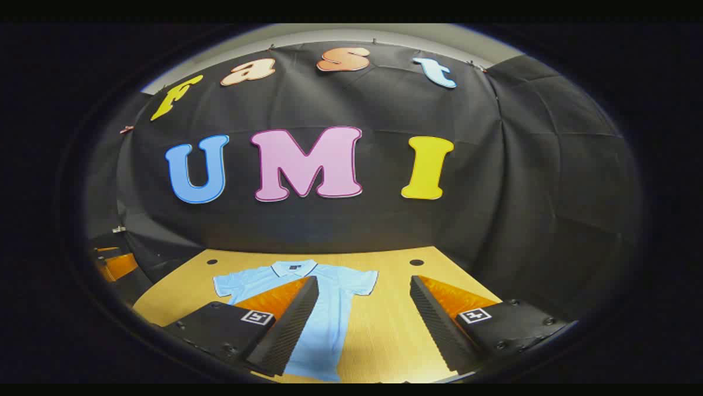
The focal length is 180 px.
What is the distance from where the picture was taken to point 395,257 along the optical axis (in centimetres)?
68.1

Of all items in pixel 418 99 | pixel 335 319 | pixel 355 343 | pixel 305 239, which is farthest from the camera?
pixel 305 239

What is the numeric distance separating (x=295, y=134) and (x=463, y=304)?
23.40 inches

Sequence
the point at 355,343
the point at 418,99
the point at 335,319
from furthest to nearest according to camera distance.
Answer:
1. the point at 418,99
2. the point at 335,319
3. the point at 355,343

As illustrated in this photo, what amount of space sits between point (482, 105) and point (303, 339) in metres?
1.117

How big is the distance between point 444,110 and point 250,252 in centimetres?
107.1

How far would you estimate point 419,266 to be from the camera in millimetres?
586

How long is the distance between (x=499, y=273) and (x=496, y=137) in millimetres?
712

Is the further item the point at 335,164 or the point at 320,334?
the point at 335,164

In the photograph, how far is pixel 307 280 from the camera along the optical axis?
0.129 metres

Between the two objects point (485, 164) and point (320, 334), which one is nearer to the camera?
point (320, 334)

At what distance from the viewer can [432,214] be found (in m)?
0.677

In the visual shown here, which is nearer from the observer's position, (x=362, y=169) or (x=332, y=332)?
(x=332, y=332)

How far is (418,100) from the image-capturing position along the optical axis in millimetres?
498

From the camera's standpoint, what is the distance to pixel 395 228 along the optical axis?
0.693 metres

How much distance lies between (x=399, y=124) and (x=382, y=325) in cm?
66.9

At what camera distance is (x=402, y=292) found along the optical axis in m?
0.440

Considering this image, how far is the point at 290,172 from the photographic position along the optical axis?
56.4 centimetres

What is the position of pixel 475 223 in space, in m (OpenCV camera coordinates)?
(0.564, 0.119, 0.651)

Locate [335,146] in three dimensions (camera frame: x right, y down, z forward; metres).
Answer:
(-0.051, -0.187, 0.548)

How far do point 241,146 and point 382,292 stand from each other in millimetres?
724

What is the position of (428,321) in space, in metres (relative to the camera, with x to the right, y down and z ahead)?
(0.050, 0.092, 0.080)

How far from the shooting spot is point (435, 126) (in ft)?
1.761
